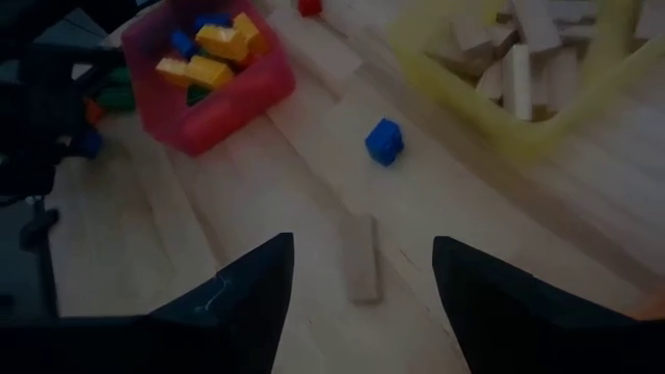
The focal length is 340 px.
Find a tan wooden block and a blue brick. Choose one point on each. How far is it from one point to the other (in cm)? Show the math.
Tan wooden block: pixel (363, 261), depth ~ 29.2 cm
Blue brick: pixel (383, 140), depth ~ 31.5 cm
Difference across the image ~ 10.9 cm
Depth difference = 31.5 - 29.2 = 2.3 cm
Total distance = sqrt(difference across the image**2 + depth difference**2) = sqrt(10.9**2 + 2.3**2) = 11.1 cm
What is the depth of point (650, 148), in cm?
27.2
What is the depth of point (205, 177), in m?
0.411
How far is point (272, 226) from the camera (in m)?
0.350
